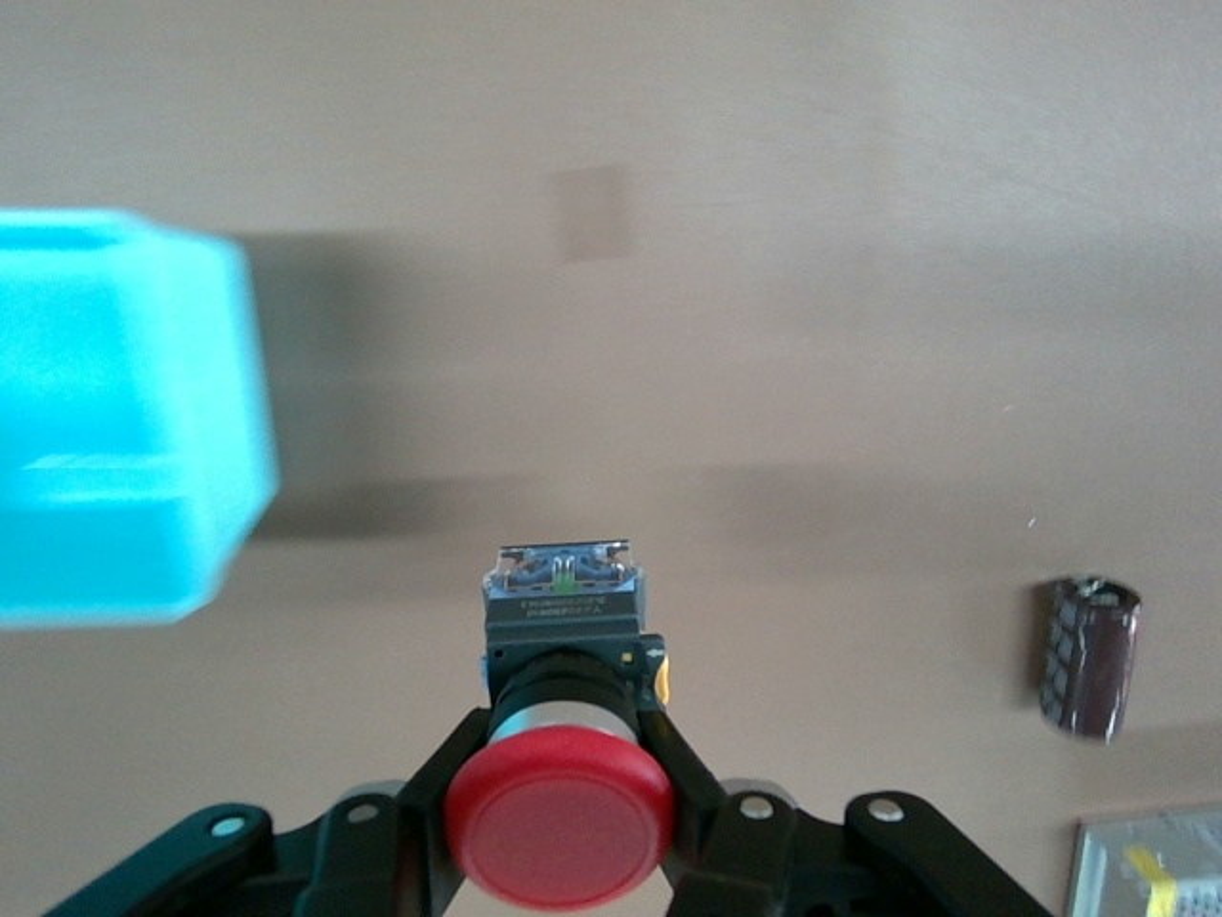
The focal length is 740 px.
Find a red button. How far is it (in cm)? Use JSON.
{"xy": [562, 810], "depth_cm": 12.4}
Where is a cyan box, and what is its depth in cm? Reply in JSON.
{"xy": [138, 449], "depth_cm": 26.6}
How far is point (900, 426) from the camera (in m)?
0.281
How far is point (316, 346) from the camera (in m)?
0.257
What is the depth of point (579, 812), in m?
0.124
